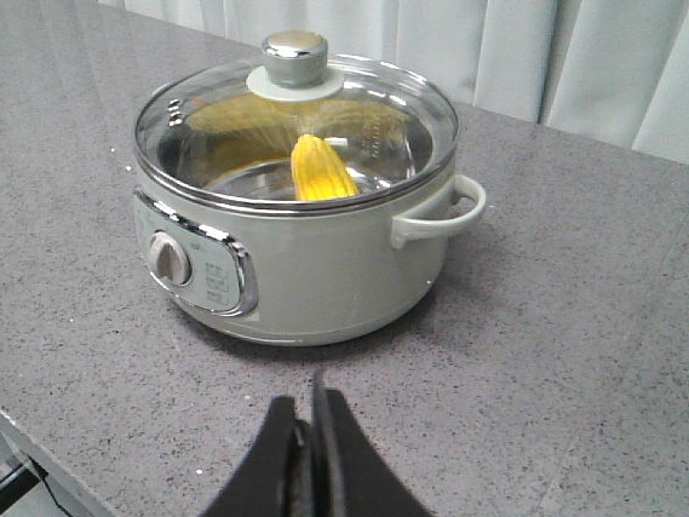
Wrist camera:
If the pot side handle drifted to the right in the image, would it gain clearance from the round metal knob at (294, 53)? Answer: yes
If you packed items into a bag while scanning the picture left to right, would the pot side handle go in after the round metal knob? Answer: yes
